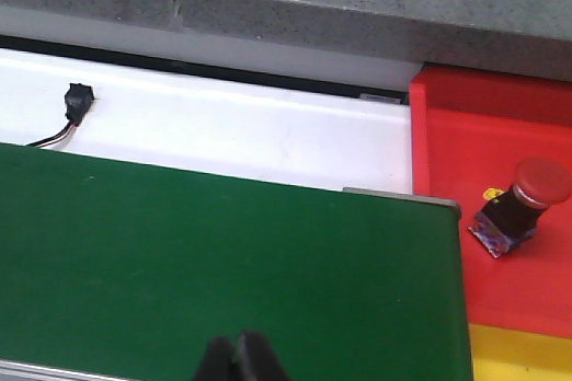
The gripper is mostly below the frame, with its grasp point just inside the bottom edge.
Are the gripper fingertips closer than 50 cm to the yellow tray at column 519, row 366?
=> Yes.
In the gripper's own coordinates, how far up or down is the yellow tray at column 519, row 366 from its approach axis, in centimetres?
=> 14.3 cm down.
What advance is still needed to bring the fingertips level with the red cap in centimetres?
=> 24.6 cm.
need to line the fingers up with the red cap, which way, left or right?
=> Right.
